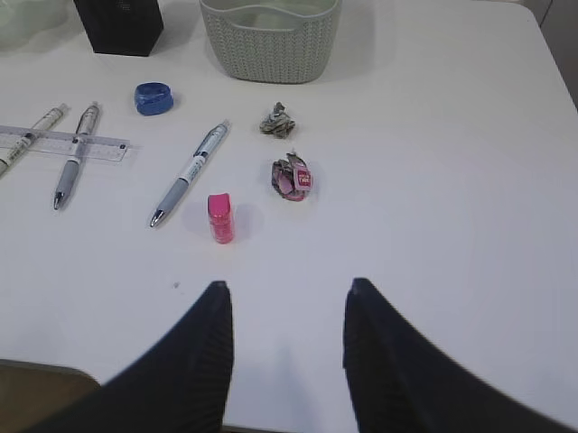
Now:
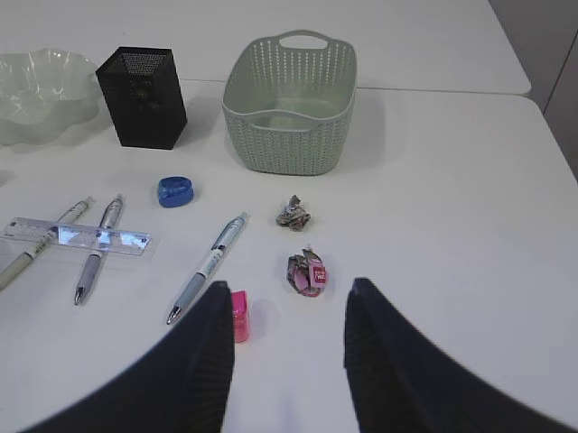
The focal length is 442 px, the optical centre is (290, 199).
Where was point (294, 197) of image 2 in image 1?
[279, 103]
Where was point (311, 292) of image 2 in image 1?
[295, 196]
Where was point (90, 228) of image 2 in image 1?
[66, 135]
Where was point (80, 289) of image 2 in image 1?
[59, 194]
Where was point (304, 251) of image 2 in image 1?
[289, 155]
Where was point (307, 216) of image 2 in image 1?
[292, 123]
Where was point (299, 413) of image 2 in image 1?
[282, 305]
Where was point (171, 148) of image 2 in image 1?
[147, 55]
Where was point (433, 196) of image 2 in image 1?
[421, 103]
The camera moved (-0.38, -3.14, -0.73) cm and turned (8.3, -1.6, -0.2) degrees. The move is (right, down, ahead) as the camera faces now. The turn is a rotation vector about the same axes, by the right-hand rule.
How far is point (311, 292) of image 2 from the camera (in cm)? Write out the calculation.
Match in image 1: (295, 196)
Lens distortion: small
Corrected for the turn = (295, 196) rotated by (-8.3, 1.6, 0.2) degrees = (307, 260)
Shift in y = 260 - 292 = -32 px
Pixels from centre = 260 - 199 = 61 px
Depth = (focal length · move down - pixels from centre · move ahead) / shift = (442 · (-3.14) - 61 · (-0.73)) / (-32) = (-1387.88 - (-44.53)) / (-32) = -1343.35 / (-32) = 42.0 cm
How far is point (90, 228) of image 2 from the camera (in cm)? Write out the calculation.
Match in image 1: (66, 135)
Lens distortion: small
Corrected for the turn = (66, 135) rotated by (-8.3, 1.6, 0.2) degrees = (84, 199)
Shift in y = 199 - 228 = -29 px
Pixels from centre = 199 - 199 = 0 px
Depth = (focal length · move down - pixels from centre · move ahead) / shift = (442 · (-3.14) - 0 · (-0.73)) / (-29) = (-1387.88 - 0) / (-29) = -1387.88 / (-29) = 47.9 cm
